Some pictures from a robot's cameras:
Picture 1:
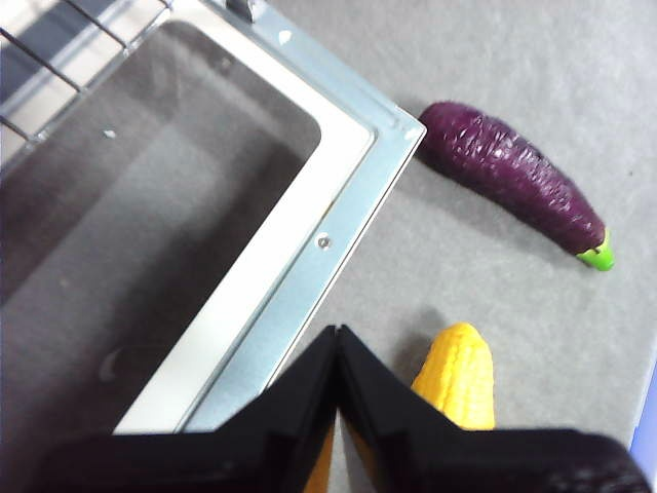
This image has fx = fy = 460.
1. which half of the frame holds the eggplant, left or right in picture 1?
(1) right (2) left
(1) right
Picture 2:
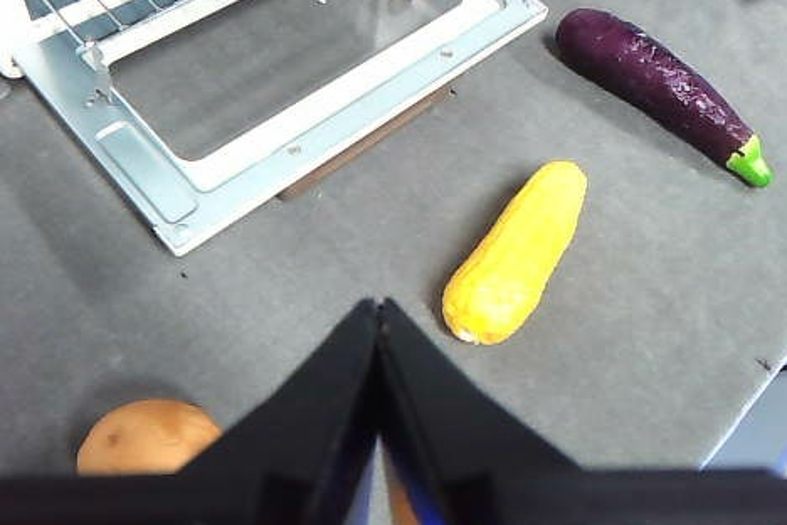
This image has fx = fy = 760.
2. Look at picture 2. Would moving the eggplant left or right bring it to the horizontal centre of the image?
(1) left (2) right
(1) left
